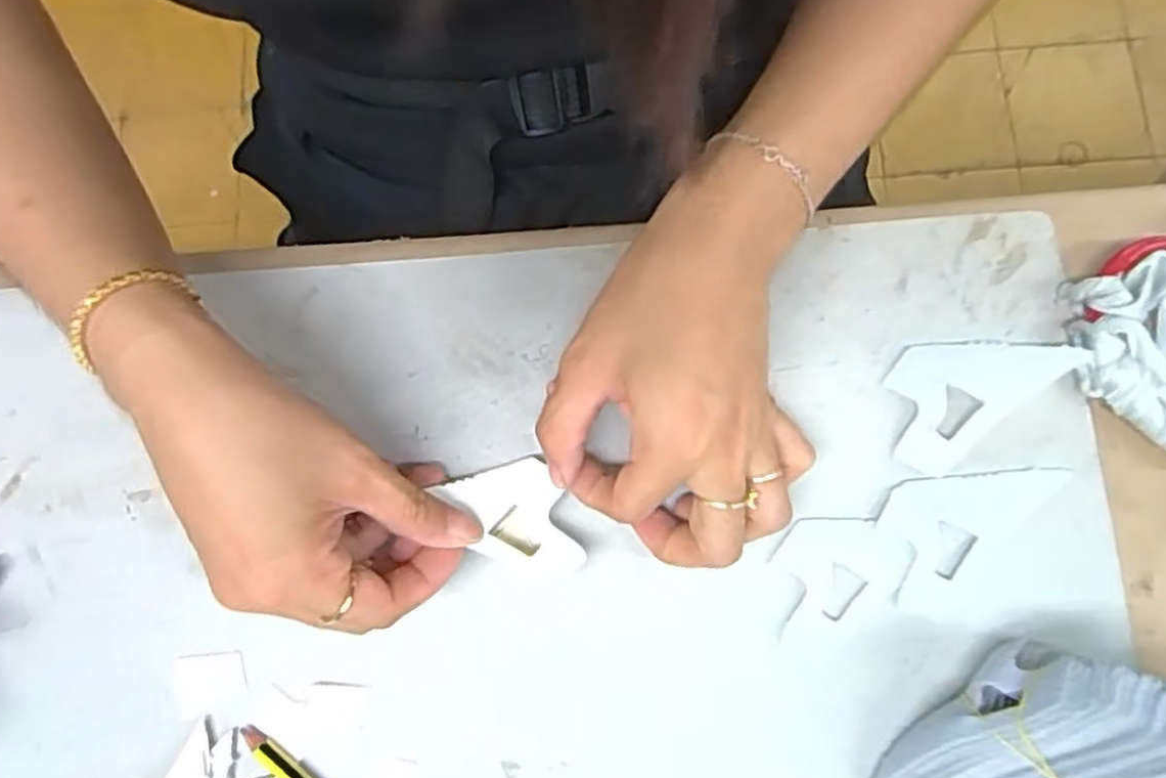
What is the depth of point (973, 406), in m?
0.314
